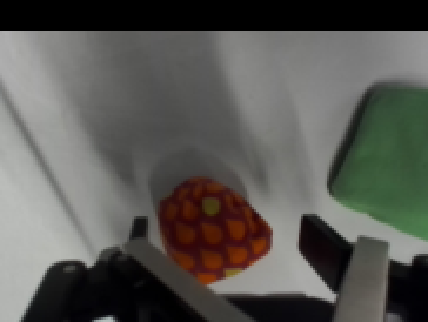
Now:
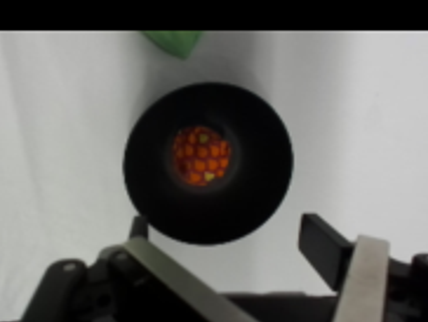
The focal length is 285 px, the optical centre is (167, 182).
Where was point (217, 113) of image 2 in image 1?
out of view
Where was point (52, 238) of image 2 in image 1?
out of view
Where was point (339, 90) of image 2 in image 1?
out of view
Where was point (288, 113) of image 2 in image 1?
out of view
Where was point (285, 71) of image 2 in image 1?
out of view
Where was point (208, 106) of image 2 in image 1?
out of view
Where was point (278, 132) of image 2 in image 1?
out of view
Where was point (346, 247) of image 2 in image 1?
on the gripper
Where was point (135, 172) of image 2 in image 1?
out of view
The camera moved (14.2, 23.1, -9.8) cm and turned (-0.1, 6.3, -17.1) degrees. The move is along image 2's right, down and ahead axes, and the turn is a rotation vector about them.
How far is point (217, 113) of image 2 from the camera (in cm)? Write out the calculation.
In image 1: out of view, so can't triangulate
Estimated depth ≈ 33.0 cm
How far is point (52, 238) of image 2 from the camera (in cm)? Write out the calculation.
In image 1: out of view, so can't triangulate
Estimated depth ≈ 38.7 cm
